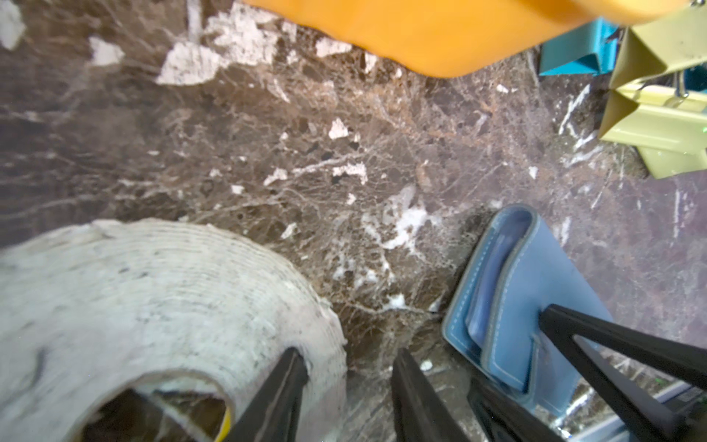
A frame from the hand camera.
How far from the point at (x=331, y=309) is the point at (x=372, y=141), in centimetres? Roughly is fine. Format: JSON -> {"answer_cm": 7}
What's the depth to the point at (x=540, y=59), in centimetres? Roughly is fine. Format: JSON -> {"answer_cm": 14}
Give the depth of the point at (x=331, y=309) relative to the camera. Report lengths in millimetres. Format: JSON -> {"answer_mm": 100}
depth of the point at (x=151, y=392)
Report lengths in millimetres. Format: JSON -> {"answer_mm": 77}
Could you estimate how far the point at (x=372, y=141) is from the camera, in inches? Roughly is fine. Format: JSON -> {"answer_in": 4}
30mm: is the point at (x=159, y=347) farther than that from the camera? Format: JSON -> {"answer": true}
